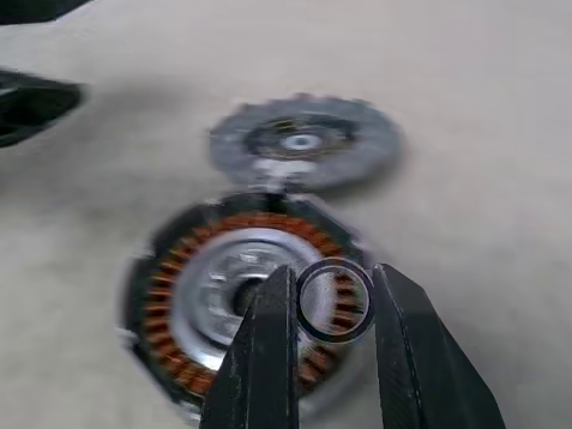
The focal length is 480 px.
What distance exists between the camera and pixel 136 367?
16.8cm

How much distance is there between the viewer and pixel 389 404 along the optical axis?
0.247 ft

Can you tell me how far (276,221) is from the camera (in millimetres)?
185

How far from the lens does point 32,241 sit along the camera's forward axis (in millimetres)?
203

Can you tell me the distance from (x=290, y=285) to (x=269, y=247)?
88 mm

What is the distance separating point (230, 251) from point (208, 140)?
0.071m

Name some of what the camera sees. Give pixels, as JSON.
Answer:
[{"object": "small thin ring", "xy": [332, 302]}]

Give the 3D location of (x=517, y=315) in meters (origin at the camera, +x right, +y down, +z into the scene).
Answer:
(0.083, 0.037, 0.170)

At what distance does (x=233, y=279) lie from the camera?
174mm

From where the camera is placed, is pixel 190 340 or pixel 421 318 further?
pixel 190 340

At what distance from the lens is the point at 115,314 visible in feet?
0.594

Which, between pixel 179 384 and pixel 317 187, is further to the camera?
pixel 317 187

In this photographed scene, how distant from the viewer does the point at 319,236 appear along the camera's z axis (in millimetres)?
180

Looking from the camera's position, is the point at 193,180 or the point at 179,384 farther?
the point at 193,180

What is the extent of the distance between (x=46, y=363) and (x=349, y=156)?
0.146m

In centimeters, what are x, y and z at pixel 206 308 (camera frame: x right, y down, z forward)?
(-2.8, 3.3, 16.7)

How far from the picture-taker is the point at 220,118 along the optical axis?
0.254 m

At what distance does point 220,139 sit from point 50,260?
9.3 cm
